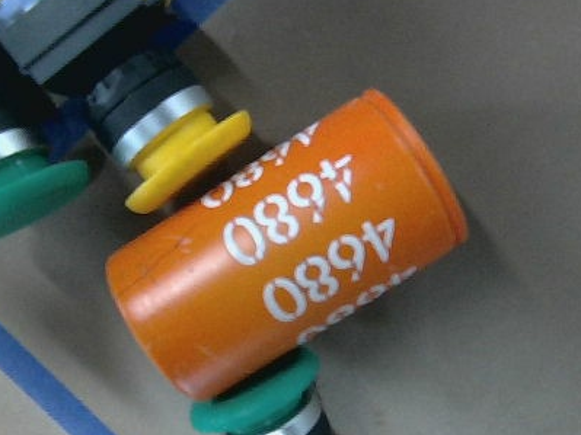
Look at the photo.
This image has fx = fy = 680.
[request] How far away from the viewer does pixel [297, 8] sit in cm?
[reply] about 18.9 centimetres
[request] How far away from the viewer does pixel [80, 57] sit in cm?
[reply] about 15.8 centimetres
[request] How far away from the viewer does pixel [478, 365] sit in cm?
[reply] about 20.4 centimetres
[request] How far away from the viewer does pixel [219, 138] sit in cm?
[reply] about 16.4 centimetres
